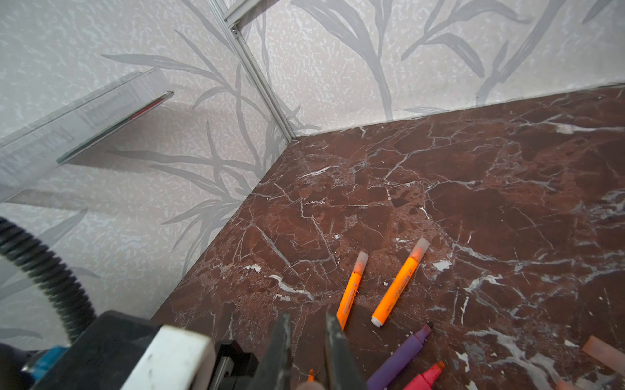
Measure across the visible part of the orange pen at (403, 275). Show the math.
True size: about 13.4 cm
Edge pixels: (374, 324), (426, 239)
Apparent size = sqrt((426 - 374)^2 + (324 - 239)^2) = 100 px
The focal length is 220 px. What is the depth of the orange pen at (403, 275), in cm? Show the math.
Depth = focal length * true size / apparent size = 220 * 13.4 / 100 = 29.5 cm
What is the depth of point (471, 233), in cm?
30.7
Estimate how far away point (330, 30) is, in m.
0.56
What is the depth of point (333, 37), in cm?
56.3
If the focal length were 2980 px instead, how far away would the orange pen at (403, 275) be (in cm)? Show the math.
Depth = focal length * true size / apparent size = 2980 * 13.4 / 100 = 399.3 cm
